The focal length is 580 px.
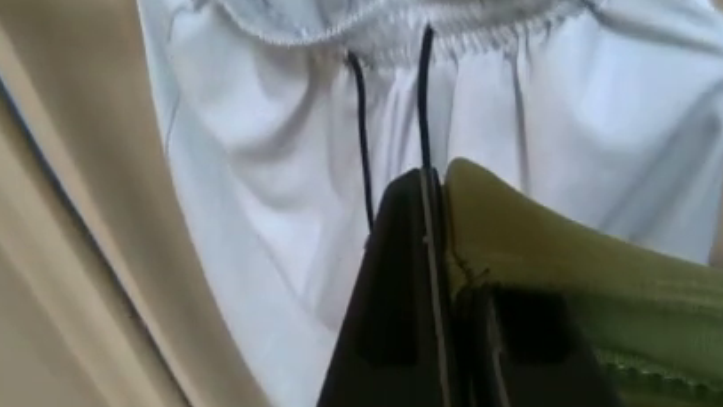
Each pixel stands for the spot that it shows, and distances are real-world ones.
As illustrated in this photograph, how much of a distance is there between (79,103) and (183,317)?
31.0 centimetres

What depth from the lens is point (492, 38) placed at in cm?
27.1

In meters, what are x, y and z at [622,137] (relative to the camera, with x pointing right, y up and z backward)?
(0.115, 0.029, -0.251)

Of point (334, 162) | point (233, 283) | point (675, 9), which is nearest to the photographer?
point (675, 9)

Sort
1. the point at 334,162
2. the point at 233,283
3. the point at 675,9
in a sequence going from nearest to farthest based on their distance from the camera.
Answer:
1. the point at 675,9
2. the point at 334,162
3. the point at 233,283

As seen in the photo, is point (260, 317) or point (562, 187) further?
point (260, 317)

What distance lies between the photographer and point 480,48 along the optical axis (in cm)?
27.9

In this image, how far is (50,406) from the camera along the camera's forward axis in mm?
822

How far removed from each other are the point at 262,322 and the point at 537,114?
430 mm

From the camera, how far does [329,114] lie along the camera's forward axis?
15.42 inches

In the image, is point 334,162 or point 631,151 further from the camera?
point 334,162

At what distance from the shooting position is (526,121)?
272 mm

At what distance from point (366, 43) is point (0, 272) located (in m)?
0.60

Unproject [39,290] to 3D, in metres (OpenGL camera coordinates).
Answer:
(-0.392, -0.106, -0.729)

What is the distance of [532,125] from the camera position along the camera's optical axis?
27.0cm

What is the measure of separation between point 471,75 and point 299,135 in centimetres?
17.9

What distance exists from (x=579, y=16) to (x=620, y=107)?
4.3 centimetres

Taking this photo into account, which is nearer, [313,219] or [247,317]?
[313,219]

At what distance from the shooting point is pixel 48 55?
0.54m

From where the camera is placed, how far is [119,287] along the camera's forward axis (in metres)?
0.71

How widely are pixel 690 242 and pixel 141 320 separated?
2.131 feet

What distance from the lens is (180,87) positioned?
0.47 meters

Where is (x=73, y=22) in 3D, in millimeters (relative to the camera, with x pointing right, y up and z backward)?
(-261, 165, -545)
